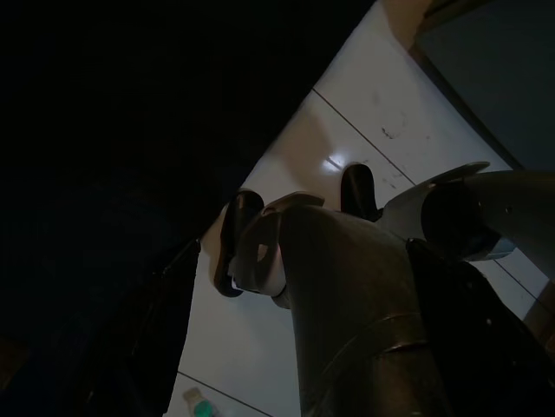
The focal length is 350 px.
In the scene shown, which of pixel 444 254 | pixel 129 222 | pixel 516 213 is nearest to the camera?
pixel 444 254

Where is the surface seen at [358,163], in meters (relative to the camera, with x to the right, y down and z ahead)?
(0.159, -0.089, 0.682)

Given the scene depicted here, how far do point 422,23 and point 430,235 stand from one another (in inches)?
18.94

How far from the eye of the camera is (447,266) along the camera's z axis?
9.3 centimetres

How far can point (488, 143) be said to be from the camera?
76.7cm

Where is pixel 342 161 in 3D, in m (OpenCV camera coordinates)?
(0.128, -0.094, 0.680)

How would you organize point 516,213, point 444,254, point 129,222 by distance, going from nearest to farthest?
point 444,254
point 516,213
point 129,222

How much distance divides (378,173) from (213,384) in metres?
0.52

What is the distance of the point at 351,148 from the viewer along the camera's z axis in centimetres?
68.4

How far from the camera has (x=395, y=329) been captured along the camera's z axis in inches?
4.91

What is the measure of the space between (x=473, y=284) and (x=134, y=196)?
1.896ft

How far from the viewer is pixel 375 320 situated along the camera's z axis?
131 mm

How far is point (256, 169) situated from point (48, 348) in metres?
0.46

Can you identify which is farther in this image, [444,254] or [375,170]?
[375,170]

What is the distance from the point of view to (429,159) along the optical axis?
0.73 meters

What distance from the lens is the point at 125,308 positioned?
3.14 inches

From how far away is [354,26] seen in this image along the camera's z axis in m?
0.64

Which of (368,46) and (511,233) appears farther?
(368,46)

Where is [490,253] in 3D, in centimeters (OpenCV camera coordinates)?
(21.1, 4.4, 34.1)

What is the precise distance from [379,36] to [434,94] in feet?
0.55

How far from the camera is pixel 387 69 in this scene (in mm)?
675

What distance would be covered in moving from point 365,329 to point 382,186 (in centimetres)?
61.0

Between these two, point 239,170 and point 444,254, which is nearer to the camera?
point 444,254
